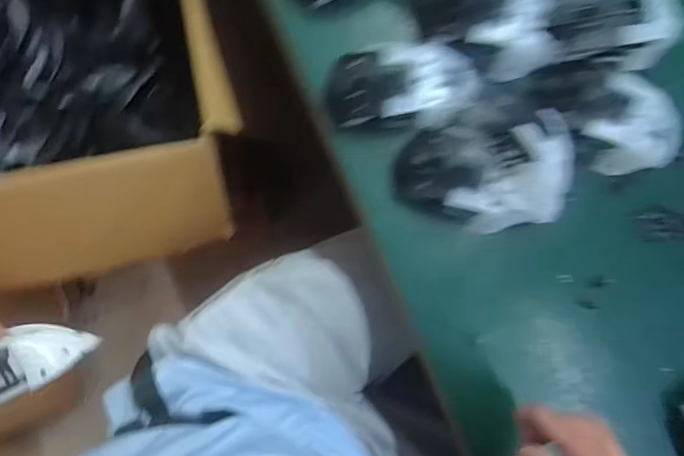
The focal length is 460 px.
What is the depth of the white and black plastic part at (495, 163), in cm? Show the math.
Endpoints: (392, 171), (574, 171)
True span: about 14.2 cm
Span in the image = 574 - 392 = 182 px
Distance from the camera = focal length * true span / span in the image = 460 * 14.2 / 182 = 35.9 cm
